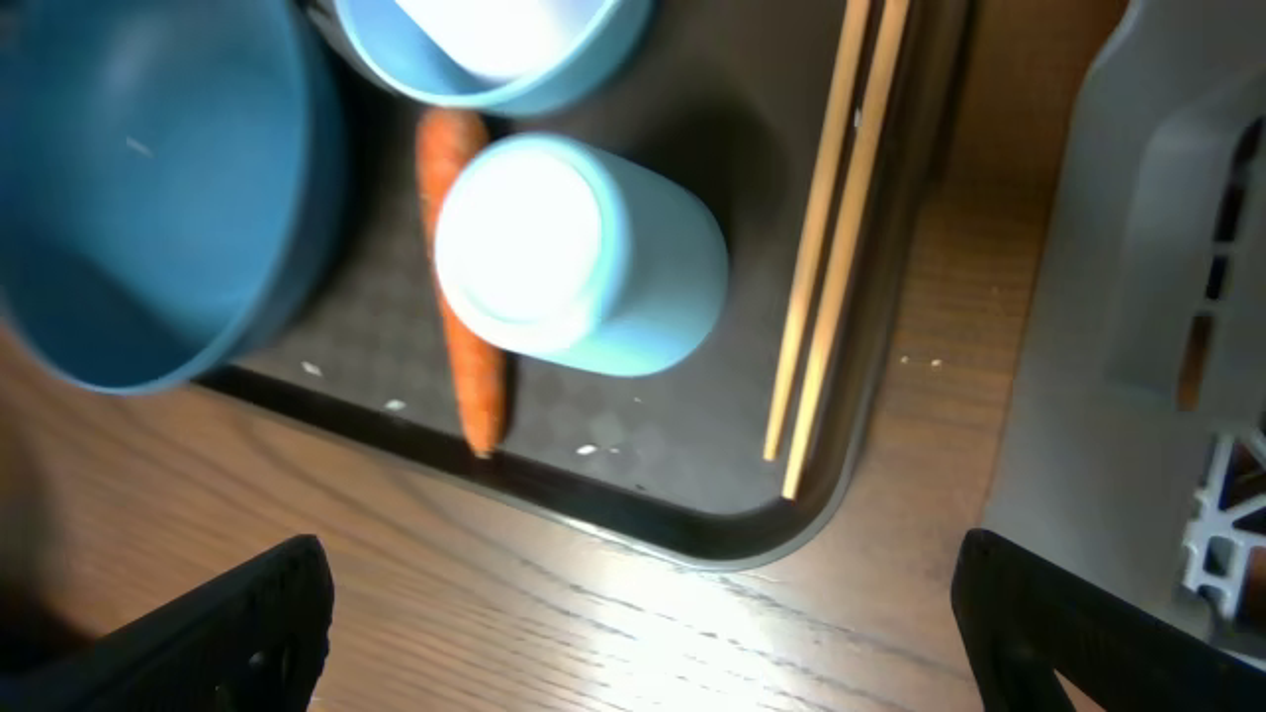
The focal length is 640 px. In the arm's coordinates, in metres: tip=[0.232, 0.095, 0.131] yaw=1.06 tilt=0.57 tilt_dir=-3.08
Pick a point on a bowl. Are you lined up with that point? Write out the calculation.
Bowl: pixel (392, 46)
Spot straight below the gripper: (758, 467)
Error right in the picture ~ -0.124 m
Error up in the picture ~ 0.151 m
Picture right, in the arm's axes = (cos(yaw), sin(yaw)) = (cos(1.06), sin(1.06)) = (0.489, 0.872)
Picture up, in the arm's axes = (-sin(yaw), cos(yaw)) = (-0.872, 0.489)
Move = error right * picture right + error up * picture up = -0.124 * (0.489, 0.872) + 0.151 * (-0.872, 0.489) = (-0.192, -0.034) m
Target = tip + move = (0.232, 0.095) + (-0.192, -0.034) = (0.040, 0.061) m
Distance to move = sqrt((-0.192)**2 + (-0.034)**2) = 0.195 m
Lined up (within 0.02 m)? 0.195 >= 0.02, so no
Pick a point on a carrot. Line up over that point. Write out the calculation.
Carrot: pixel (450, 129)
Spot straight below the gripper: (758, 467)
Error right in the picture ~ -0.108 m
Error up in the picture ~ 0.123 m
Picture right, in the arm's axes = (cos(yaw), sin(yaw)) = (cos(1.06), sin(1.06)) = (0.489, 0.872)
Picture up, in the arm's axes = (-sin(yaw), cos(yaw)) = (-0.872, 0.489)
Move = error right * picture right + error up * picture up = -0.108 * (0.489, 0.872) + 0.123 * (-0.872, 0.489) = (-0.160, -0.034) m
Target = tip + move = (0.232, 0.095) + (-0.160, -0.034) = (0.072, 0.061) m
Distance to move = sqrt((-0.160)**2 + (-0.034)**2) = 0.164 m
Lined up before the move (within 0.02 m)? 0.164 >= 0.02, so no
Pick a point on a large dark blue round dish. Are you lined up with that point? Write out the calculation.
Large dark blue round dish: pixel (173, 161)
Spot straight below the gripper: (758, 467)
Error right in the picture ~ -0.286 m
Error up in the picture ~ 0.138 m
Picture right, in the arm's axes = (cos(yaw), sin(yaw)) = (cos(1.06), sin(1.06)) = (0.489, 0.872)
Picture up, in the arm's axes = (-sin(yaw), cos(yaw)) = (-0.872, 0.489)
Move = error right * picture right + error up * picture up = -0.286 * (0.489, 0.872) + 0.138 * (-0.872, 0.489) = (-0.260, -0.182) m
Target = tip + move = (0.232, 0.095) + (-0.260, -0.182) = (-0.028, -0.087) m
Distance to move = sqrt((-0.260)**2 + (-0.182)**2) = 0.317 m
Lined up (within 0.02 m)? 0.317 >= 0.02, so no
